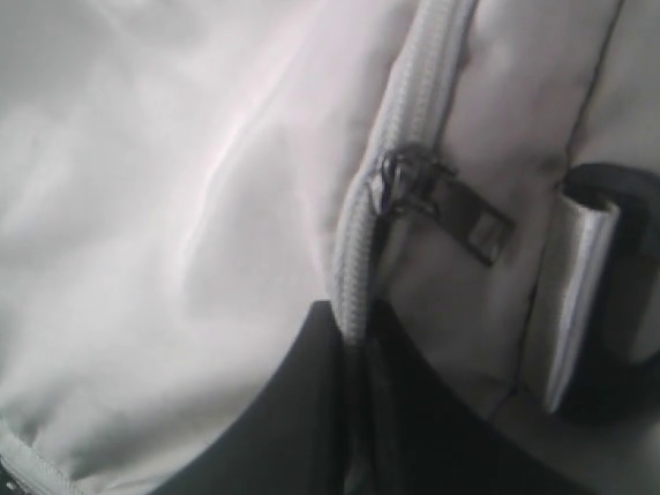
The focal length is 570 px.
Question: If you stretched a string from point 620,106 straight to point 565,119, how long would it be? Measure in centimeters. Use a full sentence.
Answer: The 3D distance between point 620,106 and point 565,119 comes to 1.1 centimeters.

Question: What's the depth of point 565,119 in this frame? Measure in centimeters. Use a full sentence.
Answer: The range from the camera to point 565,119 is 11.9 centimeters.

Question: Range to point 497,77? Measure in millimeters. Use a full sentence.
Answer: Measured from the camera, point 497,77 is 112 millimeters away.

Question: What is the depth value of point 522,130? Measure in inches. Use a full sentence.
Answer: Along the camera's viewing axis, point 522,130 is 4.6 inches out.

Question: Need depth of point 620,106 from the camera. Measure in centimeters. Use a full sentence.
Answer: The range from the camera to point 620,106 is 11.6 centimeters.

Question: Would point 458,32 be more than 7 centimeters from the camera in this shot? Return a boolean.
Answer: True

